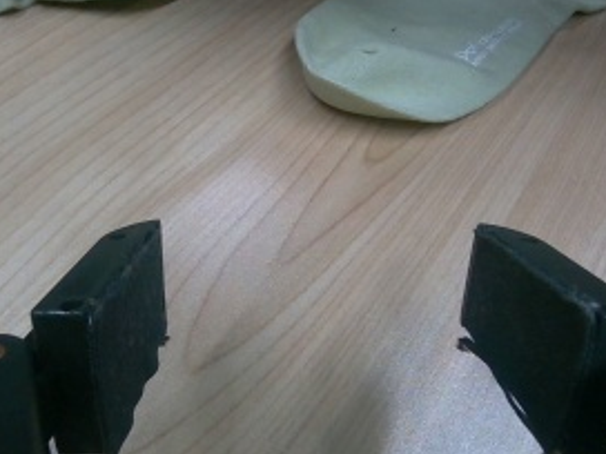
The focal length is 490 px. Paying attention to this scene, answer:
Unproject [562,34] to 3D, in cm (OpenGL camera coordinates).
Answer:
(11.5, 8.6, -22.4)

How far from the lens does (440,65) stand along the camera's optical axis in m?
0.190

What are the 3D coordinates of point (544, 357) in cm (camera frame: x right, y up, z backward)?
(3.7, -2.0, -7.7)

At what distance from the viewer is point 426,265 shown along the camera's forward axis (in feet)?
0.472

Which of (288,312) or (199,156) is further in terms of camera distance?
(199,156)

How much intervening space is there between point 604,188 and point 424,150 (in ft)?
0.208

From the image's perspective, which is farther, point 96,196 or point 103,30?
point 103,30

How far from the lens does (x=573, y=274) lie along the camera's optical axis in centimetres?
7.8

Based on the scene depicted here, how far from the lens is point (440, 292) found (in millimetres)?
139

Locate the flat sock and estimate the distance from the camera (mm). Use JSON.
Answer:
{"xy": [433, 50], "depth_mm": 198}

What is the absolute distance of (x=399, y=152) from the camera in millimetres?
168

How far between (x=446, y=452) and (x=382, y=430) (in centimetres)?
1.6

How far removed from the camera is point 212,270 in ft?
0.435

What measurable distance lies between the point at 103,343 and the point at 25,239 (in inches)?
3.22

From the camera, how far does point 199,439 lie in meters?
0.108

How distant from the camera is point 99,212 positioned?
0.138 metres

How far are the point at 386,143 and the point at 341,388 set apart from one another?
3.44 inches

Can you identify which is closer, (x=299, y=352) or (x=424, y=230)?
(x=299, y=352)
